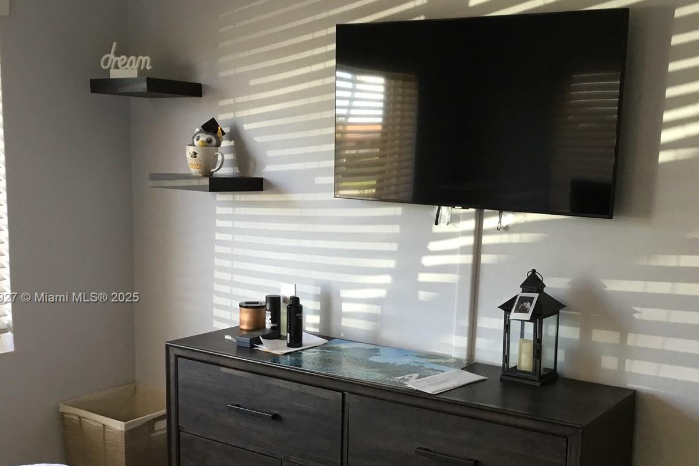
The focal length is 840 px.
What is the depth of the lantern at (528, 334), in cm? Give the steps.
Opposite edges: (535, 269), (522, 382)
Real span ≈ 33.7 cm
Span in pixels = √((535 - 522)² + (382 - 269)²) = 114 px
Distance = focal length × real span / span in pixels = 840 × 33.7 / 114 = 248.3 cm
